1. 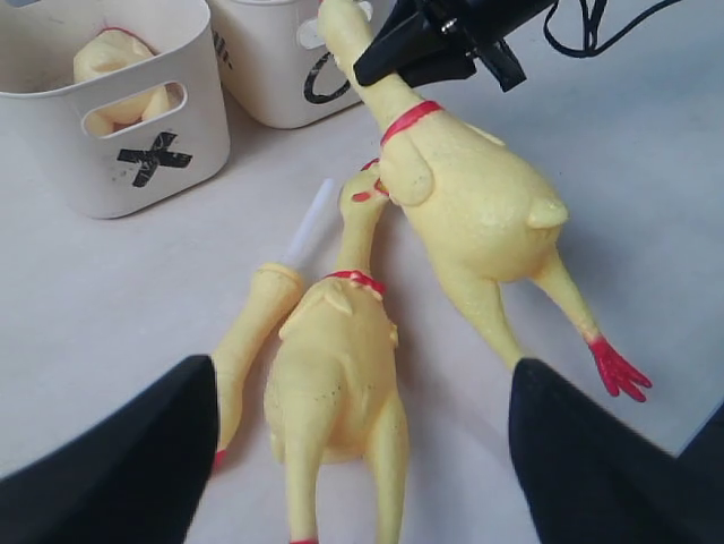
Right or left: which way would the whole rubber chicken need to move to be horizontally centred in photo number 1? left
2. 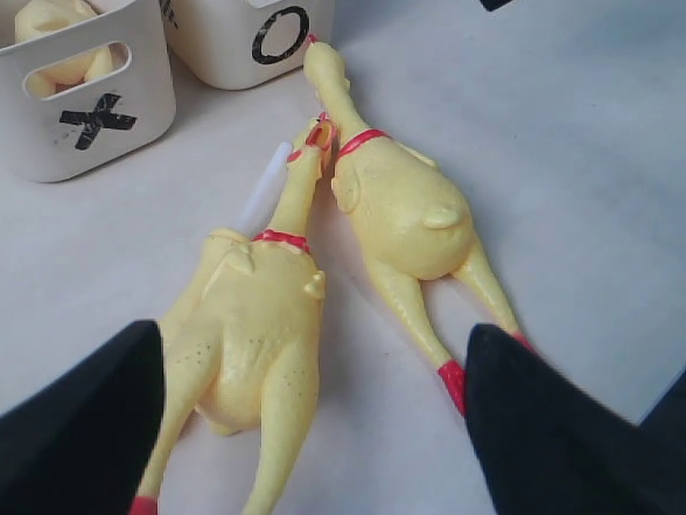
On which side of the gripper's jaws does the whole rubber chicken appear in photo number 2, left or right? left
